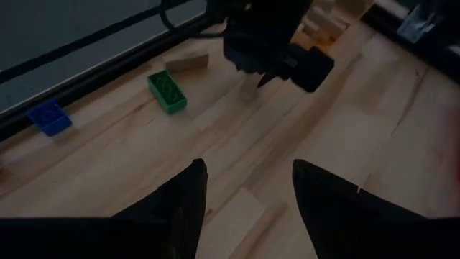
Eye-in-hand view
1. Across the image, toward the blue block at (47, 115), which way does the green block at (165, 89) need to go? Left or right?
left
2. is a 7 centimetres opening between the fingers wide enough for the green block at (165, 89)?
yes
